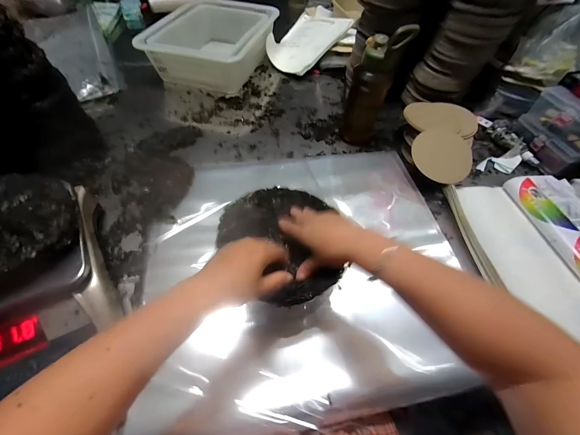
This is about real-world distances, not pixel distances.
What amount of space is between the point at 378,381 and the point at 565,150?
67.4 centimetres

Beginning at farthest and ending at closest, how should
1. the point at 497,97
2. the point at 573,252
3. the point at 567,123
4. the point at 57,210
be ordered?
the point at 497,97
the point at 567,123
the point at 573,252
the point at 57,210

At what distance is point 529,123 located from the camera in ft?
2.169

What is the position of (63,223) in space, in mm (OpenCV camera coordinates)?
(-345, 10, 394)

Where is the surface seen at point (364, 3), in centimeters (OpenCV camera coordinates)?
(19.5, -55.9, 67.6)

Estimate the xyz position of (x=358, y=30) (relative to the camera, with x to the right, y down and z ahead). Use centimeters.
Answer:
(19.5, -53.2, 73.5)

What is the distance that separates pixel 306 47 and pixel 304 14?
0.209 metres

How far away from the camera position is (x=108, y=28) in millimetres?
1041

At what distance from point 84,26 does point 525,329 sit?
1527mm

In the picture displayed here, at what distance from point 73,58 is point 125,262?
2.878 ft

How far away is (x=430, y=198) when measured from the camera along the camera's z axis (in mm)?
601

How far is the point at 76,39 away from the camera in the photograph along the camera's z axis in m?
0.970

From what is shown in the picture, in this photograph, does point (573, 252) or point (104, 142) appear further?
point (104, 142)

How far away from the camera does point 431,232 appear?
55.1 cm

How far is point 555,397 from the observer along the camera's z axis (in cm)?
18.8

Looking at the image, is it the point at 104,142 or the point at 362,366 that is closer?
the point at 362,366

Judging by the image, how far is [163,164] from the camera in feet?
2.042

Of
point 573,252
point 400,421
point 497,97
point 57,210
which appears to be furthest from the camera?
point 400,421

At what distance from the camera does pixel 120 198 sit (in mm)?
592

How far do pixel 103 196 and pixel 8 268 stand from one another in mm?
285

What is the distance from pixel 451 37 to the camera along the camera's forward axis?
2.121 ft

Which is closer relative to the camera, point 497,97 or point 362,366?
point 362,366

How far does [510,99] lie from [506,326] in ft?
2.405
